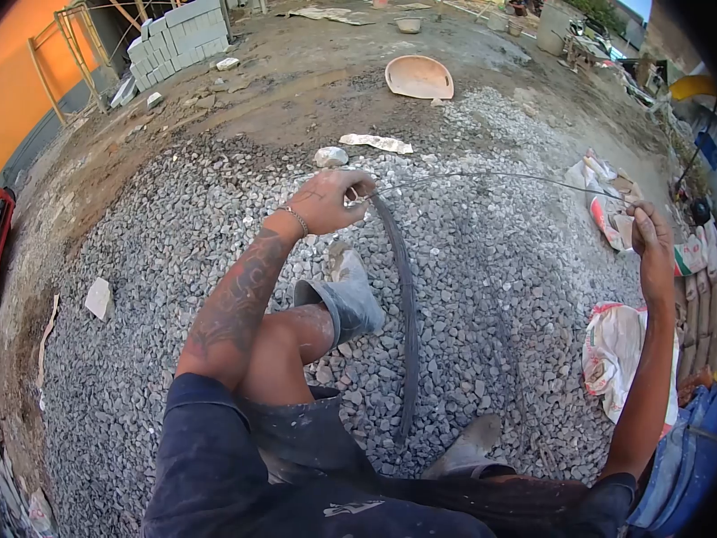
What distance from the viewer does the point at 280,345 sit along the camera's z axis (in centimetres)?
32.3

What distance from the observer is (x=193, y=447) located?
159mm

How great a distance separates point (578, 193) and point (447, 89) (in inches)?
34.74

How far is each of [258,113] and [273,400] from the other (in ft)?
4.979

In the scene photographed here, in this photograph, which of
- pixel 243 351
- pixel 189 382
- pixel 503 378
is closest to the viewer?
pixel 189 382

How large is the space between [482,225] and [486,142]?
22.85 inches

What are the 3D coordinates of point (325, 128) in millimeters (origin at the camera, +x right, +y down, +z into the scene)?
(-152, -686, 1218)

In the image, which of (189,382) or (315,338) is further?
(315,338)

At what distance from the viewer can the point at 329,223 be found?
328 mm

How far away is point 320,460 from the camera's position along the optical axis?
0.328 meters

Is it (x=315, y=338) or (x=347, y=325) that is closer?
(x=315, y=338)

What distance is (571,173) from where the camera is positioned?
95.6 cm

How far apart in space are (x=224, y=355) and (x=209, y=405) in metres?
0.057

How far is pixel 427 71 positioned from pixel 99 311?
205.2 cm

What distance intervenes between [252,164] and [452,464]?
130.6cm

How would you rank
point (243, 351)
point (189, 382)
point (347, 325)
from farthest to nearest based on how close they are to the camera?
1. point (347, 325)
2. point (243, 351)
3. point (189, 382)

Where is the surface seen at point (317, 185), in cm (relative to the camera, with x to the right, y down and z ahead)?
(-5.0, -10.3, 32.6)

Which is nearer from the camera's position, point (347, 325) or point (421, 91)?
point (347, 325)

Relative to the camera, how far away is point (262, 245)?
29.2 centimetres

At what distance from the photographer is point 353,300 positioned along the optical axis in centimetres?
59.6

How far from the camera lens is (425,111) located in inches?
49.08

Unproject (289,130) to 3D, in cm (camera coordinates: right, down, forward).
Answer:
(-33.2, -69.8, 122.7)

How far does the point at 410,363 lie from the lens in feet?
2.068
